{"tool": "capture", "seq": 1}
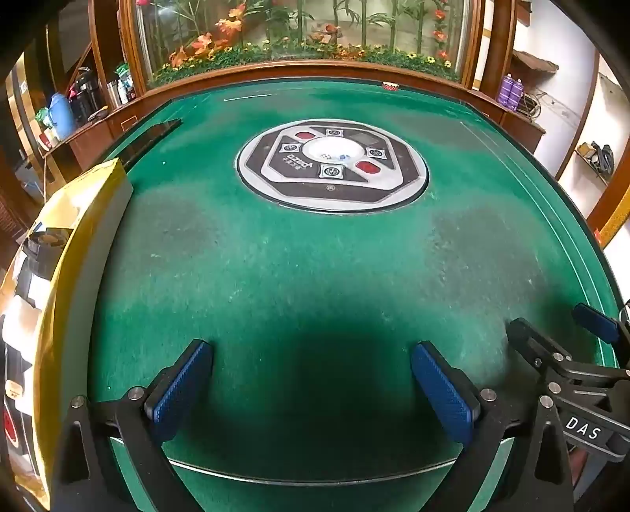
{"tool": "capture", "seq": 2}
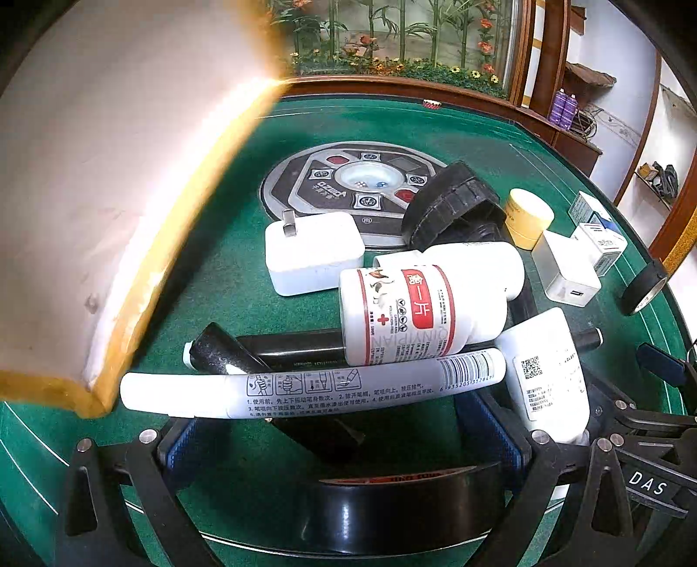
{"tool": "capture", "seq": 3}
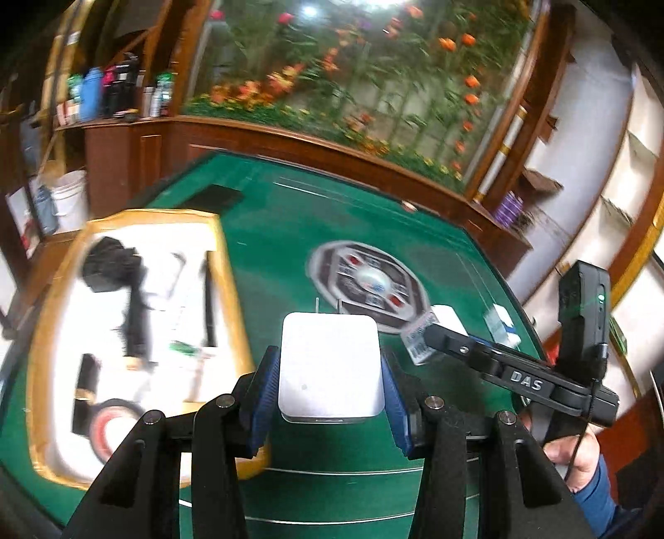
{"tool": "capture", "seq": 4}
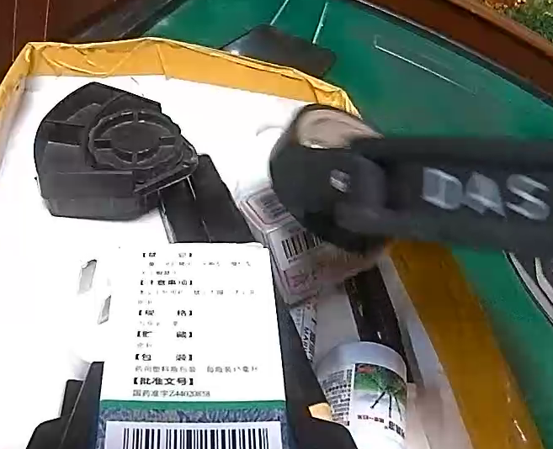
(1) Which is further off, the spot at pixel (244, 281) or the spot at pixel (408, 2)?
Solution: The spot at pixel (408, 2).
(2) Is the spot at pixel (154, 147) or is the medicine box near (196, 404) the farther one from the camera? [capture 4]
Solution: The spot at pixel (154, 147).
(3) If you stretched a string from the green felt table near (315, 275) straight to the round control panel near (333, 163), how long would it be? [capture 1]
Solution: 4.9 in.
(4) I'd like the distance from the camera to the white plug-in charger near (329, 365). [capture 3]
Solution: 4.3 in.
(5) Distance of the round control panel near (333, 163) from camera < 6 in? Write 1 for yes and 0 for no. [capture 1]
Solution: 0
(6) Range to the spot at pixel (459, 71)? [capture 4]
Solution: 23.2 in.
